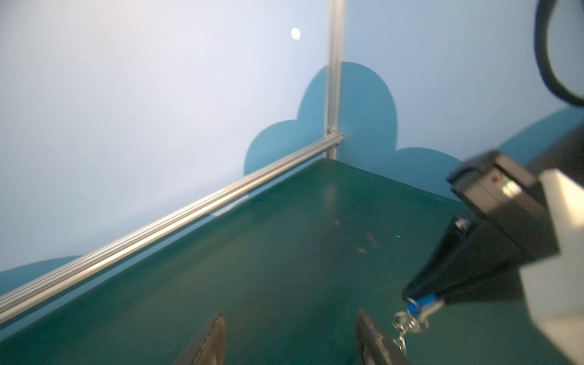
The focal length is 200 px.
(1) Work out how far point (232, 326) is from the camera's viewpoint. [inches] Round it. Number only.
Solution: 14
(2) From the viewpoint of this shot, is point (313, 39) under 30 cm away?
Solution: No.
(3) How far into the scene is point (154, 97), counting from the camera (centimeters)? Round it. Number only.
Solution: 41
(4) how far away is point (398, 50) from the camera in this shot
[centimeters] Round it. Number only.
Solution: 55
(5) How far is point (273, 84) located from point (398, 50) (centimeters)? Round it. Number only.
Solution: 35
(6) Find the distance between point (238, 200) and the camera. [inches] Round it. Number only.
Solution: 25
